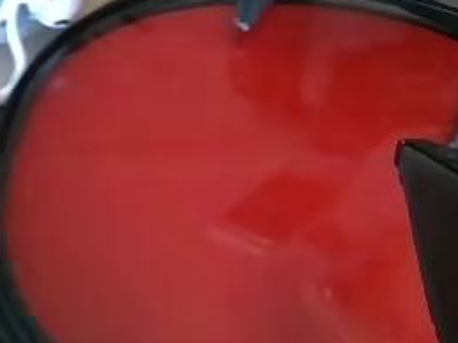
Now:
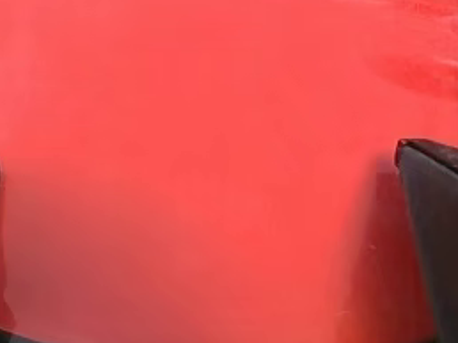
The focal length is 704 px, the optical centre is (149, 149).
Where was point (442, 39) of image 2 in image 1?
out of view
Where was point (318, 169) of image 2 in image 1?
[410, 314]
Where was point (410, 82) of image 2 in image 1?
out of view
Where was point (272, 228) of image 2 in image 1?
out of view
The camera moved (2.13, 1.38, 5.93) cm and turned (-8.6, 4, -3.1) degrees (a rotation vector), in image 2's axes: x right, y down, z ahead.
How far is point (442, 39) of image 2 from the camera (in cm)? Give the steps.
Match in image 1: out of view, so can't triangulate
Depth ≈ 14.0 cm
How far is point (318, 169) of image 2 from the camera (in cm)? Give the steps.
Match in image 1: (410, 314)
Lens distortion: small
With the camera's turn undone = (410, 314) rotated by (8.6, -4, 3.1) degrees = (344, 215)
Shift in y = 215 - 169 = 46 px
Pixels from centre = 215 - 149 = 66 px
Depth = (focal length · move down - pixels from centre · move ahead) / shift = (704 · 1.38 - 66 · 5.93) / 46 = (971.52 - 391.38) / 46 = 580.14 / 46 = 12.6 cm
